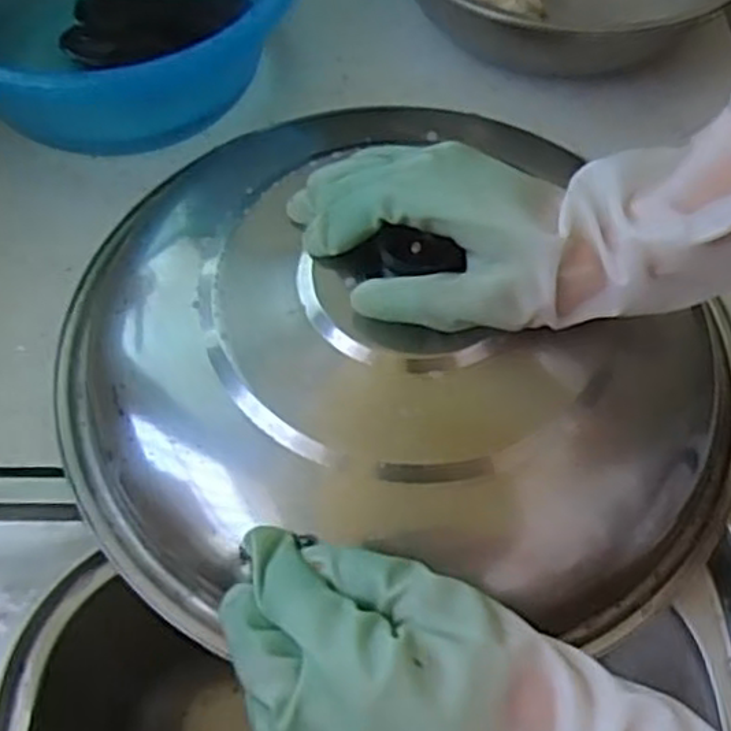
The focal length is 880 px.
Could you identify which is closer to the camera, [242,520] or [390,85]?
[242,520]

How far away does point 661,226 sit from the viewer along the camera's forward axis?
372mm

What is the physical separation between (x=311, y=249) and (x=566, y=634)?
0.702ft

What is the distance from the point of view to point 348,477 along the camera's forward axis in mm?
391

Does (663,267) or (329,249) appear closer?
(663,267)

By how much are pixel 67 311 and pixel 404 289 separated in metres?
0.21

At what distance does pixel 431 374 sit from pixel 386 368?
0.069 feet

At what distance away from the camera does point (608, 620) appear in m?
0.40

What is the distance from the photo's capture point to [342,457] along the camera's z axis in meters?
0.39

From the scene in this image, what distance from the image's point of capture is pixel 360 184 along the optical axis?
421mm

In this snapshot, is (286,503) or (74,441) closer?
(286,503)

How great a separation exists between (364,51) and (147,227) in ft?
0.69

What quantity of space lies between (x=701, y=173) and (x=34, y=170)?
15.92 inches

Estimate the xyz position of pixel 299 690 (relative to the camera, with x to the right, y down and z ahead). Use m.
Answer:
(-0.023, 0.115, 0.327)

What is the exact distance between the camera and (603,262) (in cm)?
39.4

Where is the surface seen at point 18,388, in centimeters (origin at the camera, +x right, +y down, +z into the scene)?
(-18.1, 1.1, 47.1)

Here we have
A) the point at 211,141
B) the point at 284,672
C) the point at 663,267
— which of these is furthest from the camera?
the point at 211,141

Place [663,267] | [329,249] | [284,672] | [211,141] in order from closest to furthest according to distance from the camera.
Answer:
[284,672]
[663,267]
[329,249]
[211,141]

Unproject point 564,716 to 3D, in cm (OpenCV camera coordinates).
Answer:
(7.0, 12.2, 31.9)

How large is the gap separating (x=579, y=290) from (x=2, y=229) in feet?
1.14

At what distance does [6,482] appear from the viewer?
17.31 inches

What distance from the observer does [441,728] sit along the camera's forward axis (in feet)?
1.02

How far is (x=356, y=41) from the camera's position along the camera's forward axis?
2.003 feet
